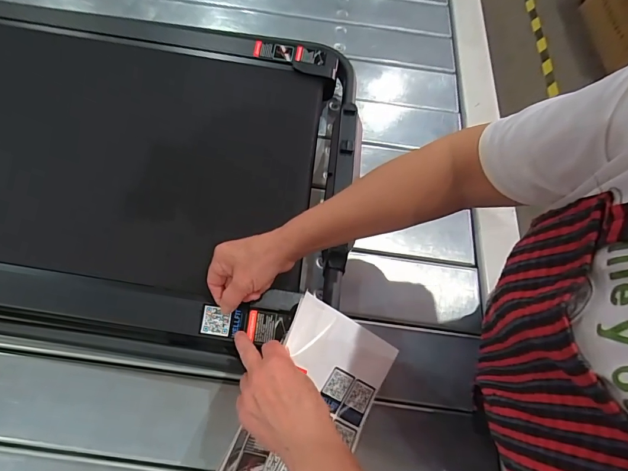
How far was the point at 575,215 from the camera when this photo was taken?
0.257m

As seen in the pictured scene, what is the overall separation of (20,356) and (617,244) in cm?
59.5

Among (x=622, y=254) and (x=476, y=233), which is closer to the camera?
(x=622, y=254)

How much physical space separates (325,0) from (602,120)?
70.3cm

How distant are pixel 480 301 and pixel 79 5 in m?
0.975

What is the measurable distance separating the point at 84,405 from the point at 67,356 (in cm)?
6.6

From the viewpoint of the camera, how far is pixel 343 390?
0.442 metres

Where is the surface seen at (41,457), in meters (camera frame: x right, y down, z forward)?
(-0.311, 0.254, 0.396)

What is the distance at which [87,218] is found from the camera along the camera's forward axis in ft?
1.559

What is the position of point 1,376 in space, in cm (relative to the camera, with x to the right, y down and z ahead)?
(-38.3, 17.3, 42.1)

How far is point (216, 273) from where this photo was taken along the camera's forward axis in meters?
0.398

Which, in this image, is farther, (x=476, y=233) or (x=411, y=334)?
(x=476, y=233)

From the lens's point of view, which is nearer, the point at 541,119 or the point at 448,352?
the point at 541,119

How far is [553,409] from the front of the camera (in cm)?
25.4

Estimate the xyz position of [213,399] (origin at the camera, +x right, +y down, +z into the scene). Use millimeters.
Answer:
(-124, 202, 447)

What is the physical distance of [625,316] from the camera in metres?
0.208

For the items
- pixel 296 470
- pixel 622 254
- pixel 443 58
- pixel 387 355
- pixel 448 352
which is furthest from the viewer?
pixel 443 58

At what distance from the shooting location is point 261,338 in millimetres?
413

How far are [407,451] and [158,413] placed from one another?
302 mm

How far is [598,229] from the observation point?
231 millimetres

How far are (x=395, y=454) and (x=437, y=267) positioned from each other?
0.848ft

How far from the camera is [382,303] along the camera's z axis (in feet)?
1.748

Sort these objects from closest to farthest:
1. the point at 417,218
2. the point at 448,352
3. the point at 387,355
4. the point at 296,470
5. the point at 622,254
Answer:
the point at 622,254, the point at 296,470, the point at 417,218, the point at 387,355, the point at 448,352
